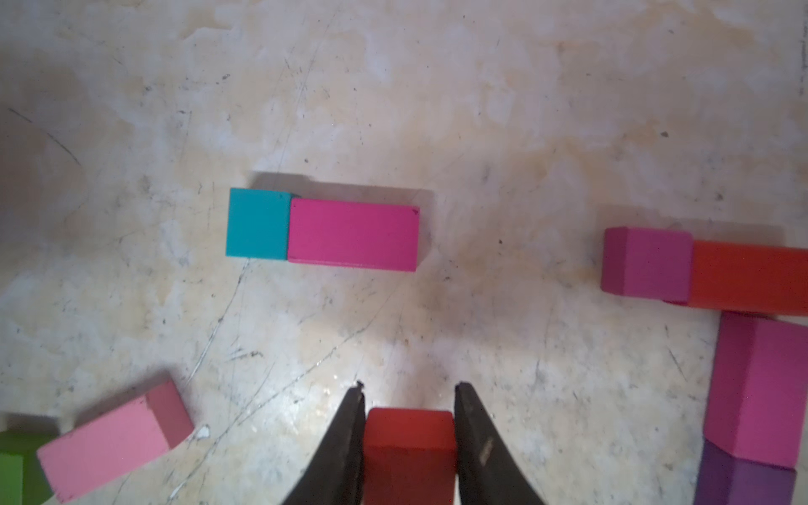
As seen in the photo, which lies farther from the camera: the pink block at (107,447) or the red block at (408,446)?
pink block

